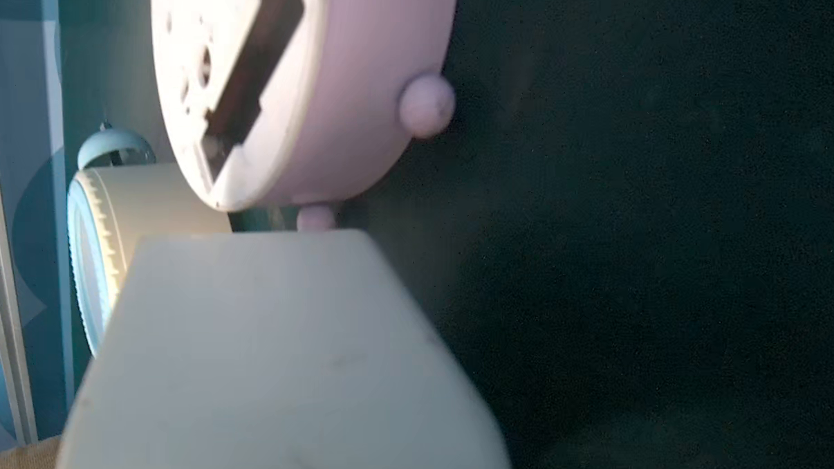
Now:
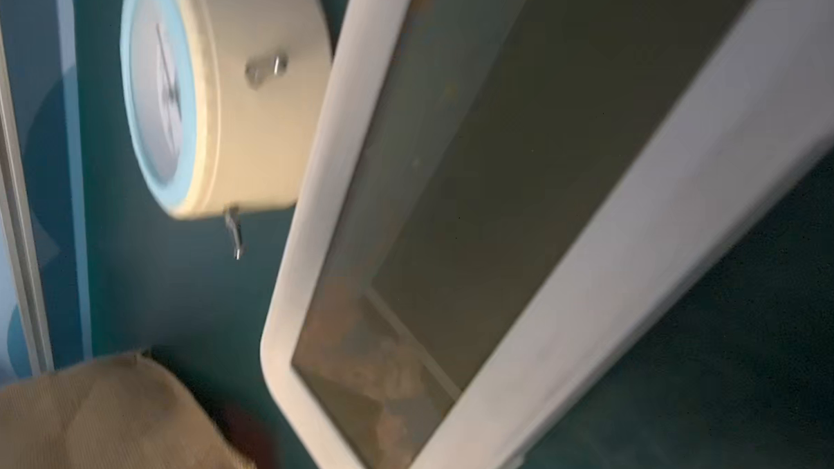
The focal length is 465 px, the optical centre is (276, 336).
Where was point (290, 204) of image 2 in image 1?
hidden
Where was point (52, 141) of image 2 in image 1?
[37, 212]
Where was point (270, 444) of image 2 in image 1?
out of view
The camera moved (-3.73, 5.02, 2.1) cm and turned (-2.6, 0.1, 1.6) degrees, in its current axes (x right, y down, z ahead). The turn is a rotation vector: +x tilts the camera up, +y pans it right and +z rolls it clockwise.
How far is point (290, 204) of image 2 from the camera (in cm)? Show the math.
Same point in image 1: hidden, so can't triangulate
Depth ~ 19.6 cm
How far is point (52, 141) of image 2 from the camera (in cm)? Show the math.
Same point in image 1: (37, 212)
Lens distortion: small, but non-square pixels can throw off triangulation
Depth ~ 51.7 cm
